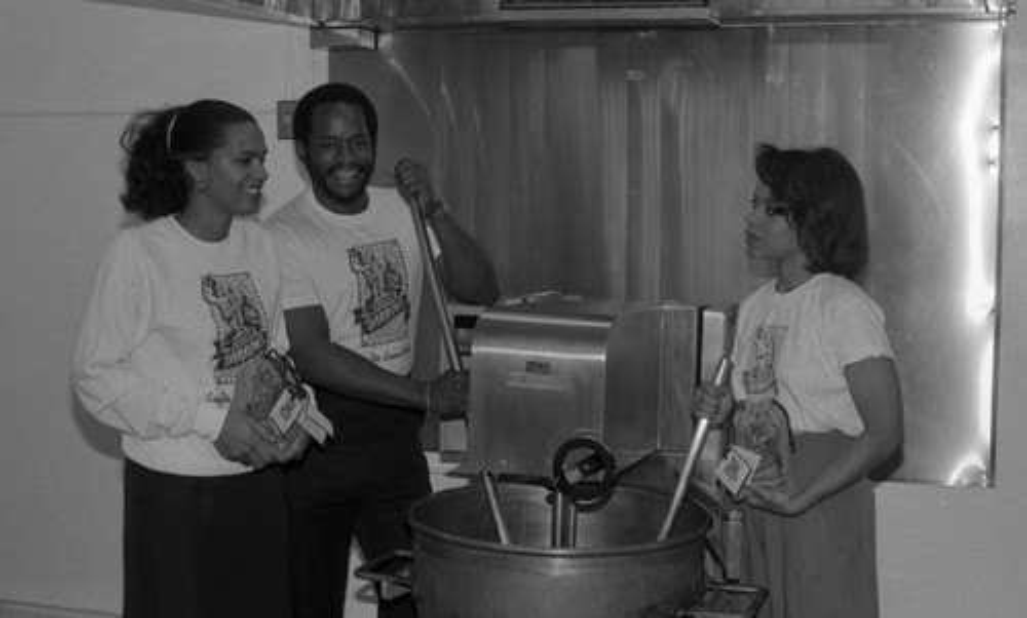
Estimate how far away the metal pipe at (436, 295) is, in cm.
295.3
